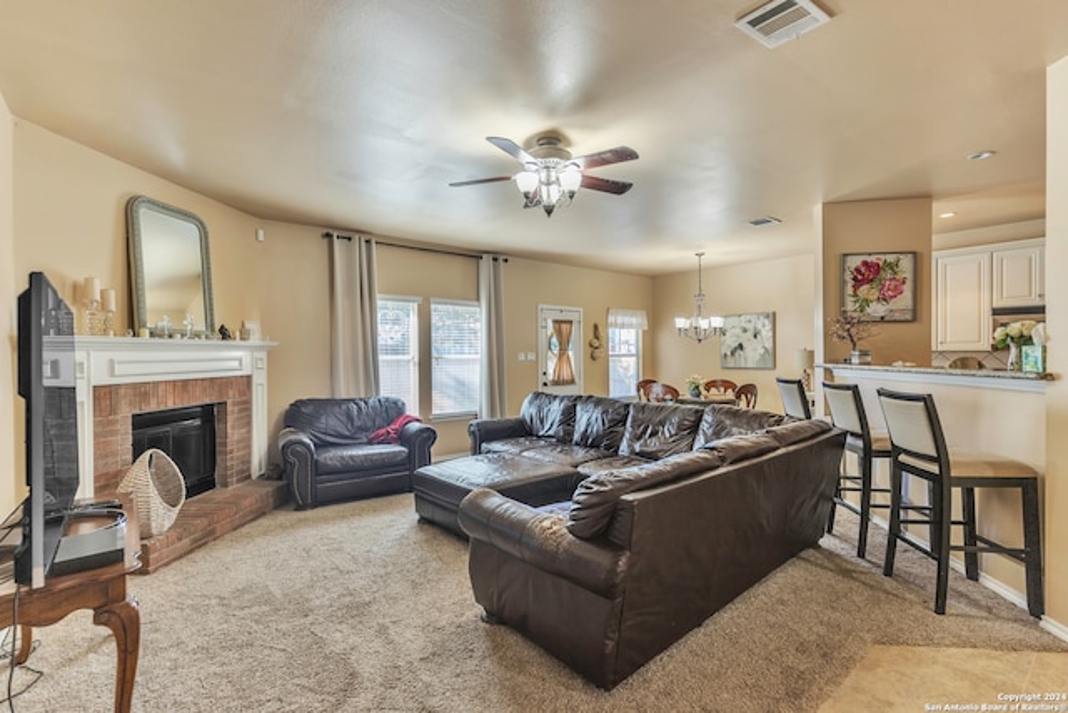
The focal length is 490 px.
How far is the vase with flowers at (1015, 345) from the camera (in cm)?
260.0
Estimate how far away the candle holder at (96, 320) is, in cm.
321.9
